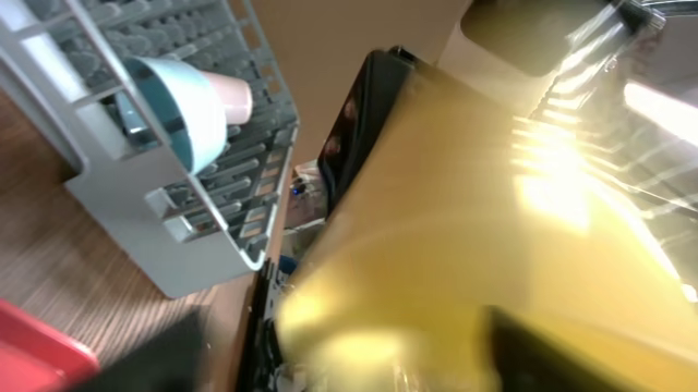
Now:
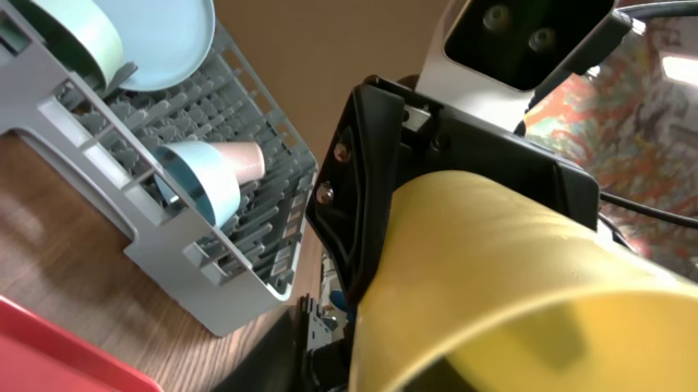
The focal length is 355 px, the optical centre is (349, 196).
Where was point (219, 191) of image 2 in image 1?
[202, 128]
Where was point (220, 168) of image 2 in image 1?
[208, 100]
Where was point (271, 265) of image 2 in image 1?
[240, 224]
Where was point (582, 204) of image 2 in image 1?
moved
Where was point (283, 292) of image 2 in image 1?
[255, 260]
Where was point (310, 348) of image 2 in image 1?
[267, 318]
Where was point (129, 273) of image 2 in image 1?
[69, 212]
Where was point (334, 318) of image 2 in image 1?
[293, 287]
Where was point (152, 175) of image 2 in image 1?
[114, 94]
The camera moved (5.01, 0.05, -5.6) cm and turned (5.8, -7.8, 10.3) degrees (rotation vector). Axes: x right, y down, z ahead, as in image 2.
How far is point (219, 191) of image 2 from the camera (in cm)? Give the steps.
Match in image 1: (202, 128)
Lens distortion: small
Without the rotation = (202, 128) rotated by (-5.8, 7.8, -10.3) degrees = (251, 188)
Disparity in x = 251 - 219 = 32 px
Pixels from centre = 251 - 349 = -98 px
Depth = (focal length * move right - pixels from centre * move ahead) / disparity = (355 * 5.01 - (-98) * (-5.6)) / 32 = (1778.55 - 548.8) / 32 = 1229.75 / 32 = 38.4 cm
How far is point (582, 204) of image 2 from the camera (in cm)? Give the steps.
Match in image 1: it moved, so can't triangulate
Depth by eye: about 13.4 cm
